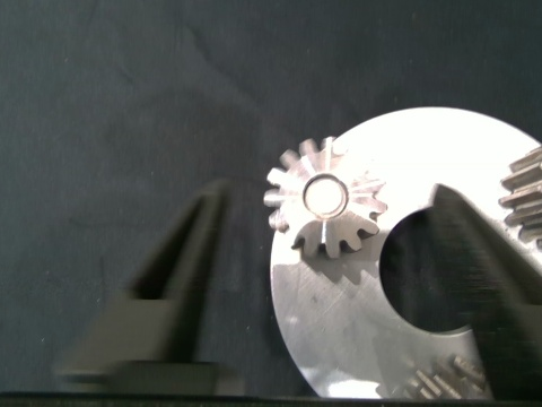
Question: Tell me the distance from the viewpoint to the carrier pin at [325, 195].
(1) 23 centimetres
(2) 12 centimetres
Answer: 2

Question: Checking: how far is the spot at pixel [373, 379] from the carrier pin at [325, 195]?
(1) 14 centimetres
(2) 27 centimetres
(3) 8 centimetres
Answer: 3

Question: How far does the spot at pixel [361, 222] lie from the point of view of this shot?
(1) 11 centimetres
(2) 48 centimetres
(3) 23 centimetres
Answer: 1

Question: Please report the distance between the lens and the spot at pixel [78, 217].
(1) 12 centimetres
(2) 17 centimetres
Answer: 2

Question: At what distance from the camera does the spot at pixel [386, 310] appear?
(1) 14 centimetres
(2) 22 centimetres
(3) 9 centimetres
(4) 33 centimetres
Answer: 1

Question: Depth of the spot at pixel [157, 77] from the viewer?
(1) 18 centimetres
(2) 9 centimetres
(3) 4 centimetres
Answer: 1

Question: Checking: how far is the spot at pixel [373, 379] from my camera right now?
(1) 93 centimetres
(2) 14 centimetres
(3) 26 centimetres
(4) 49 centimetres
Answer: 2

